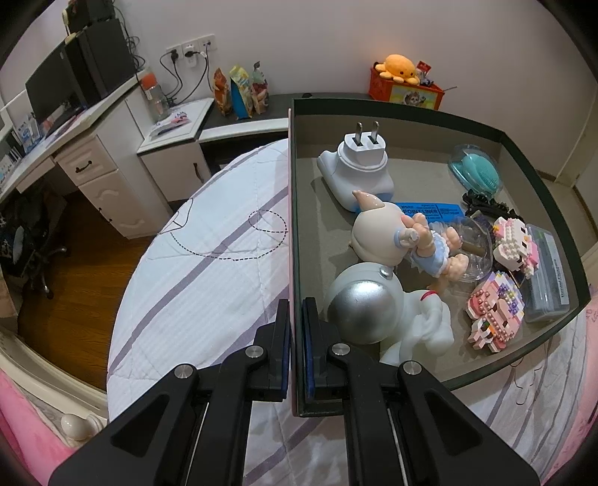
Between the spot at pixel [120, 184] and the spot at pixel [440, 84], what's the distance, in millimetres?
1682 millimetres.
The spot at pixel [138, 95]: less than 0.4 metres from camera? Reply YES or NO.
NO.
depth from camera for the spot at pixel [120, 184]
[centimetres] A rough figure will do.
73 centimetres.
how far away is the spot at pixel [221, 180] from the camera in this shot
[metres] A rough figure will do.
0.21 metres.
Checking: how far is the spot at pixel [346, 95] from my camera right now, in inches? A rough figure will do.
37 inches.
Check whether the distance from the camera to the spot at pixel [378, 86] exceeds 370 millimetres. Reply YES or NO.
YES.
